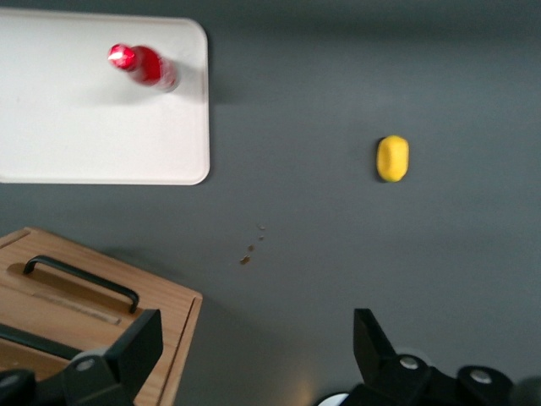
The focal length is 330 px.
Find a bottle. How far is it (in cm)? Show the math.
Position in the image: (150, 69)
Opposite edges: (134, 80), (153, 51)
Size in the image = sqrt((153 - 134)^2 + (80 - 51)^2) = 35 px
Real size ≈ 4.5 cm
Depth = focal length * real size / size in the image = 330 * 4.5 / 35 = 42.4 cm
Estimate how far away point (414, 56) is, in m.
0.56
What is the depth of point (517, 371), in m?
0.76
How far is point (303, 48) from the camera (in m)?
0.54
